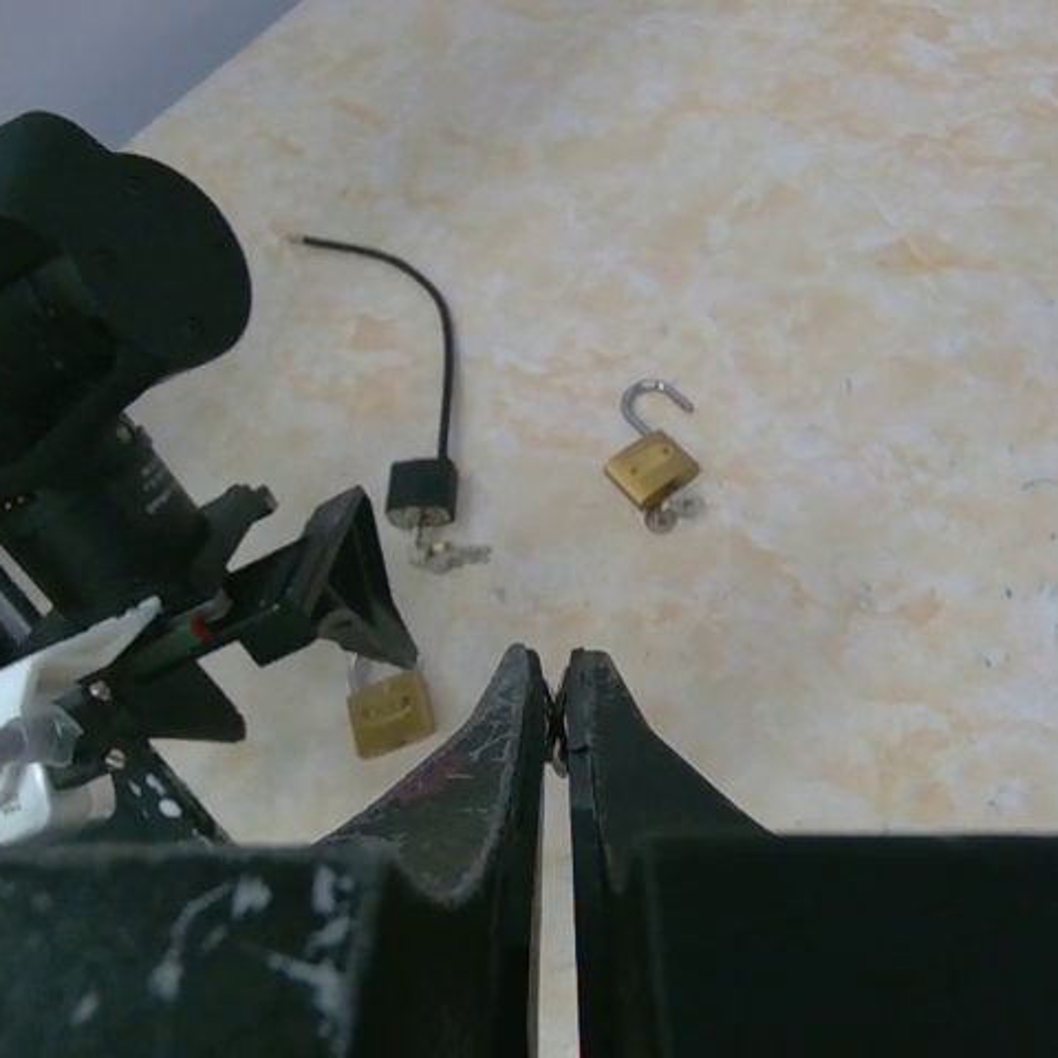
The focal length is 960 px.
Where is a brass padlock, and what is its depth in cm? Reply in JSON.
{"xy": [389, 706], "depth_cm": 44.1}
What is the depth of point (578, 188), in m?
0.595
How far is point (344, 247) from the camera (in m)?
0.611
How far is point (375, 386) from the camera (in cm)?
55.0
